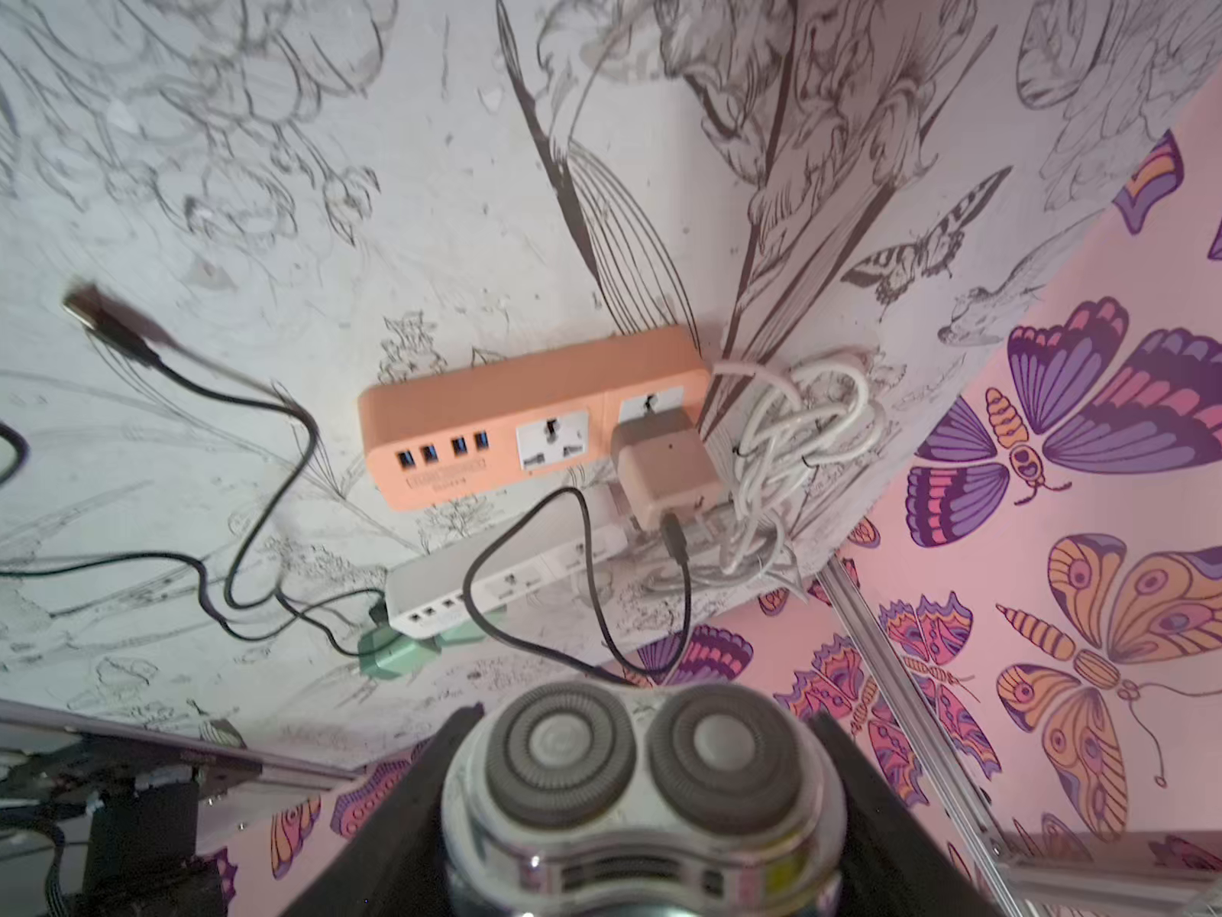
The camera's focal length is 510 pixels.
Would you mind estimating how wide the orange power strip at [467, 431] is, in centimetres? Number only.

5.6

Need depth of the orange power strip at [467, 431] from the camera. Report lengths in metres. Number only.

0.218

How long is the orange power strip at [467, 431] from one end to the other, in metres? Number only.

0.155

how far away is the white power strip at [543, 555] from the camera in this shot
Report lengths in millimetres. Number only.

332

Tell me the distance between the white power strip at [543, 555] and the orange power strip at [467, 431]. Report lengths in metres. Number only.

0.135

